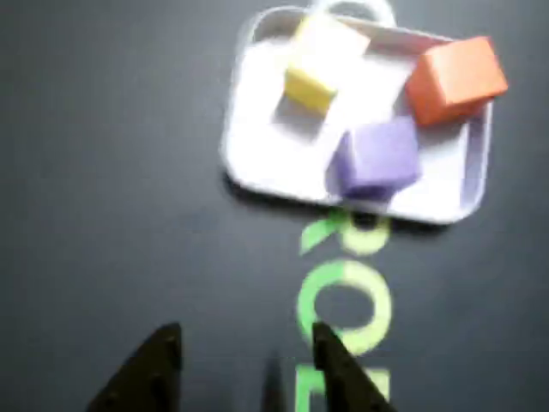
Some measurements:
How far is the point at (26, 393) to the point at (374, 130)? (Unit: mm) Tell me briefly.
The point at (26, 393) and the point at (374, 130) are 188 mm apart.

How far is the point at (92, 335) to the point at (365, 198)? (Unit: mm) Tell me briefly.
The point at (92, 335) and the point at (365, 198) are 137 mm apart.

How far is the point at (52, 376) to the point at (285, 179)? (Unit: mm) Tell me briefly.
The point at (52, 376) and the point at (285, 179) are 135 mm apart.

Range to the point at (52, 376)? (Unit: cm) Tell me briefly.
The range from the camera to the point at (52, 376) is 12.8 cm.

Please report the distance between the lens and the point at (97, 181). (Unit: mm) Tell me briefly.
Measured from the camera, the point at (97, 181) is 136 mm away.

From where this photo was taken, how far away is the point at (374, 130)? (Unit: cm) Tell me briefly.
From the lens, the point at (374, 130) is about 12.5 cm away.

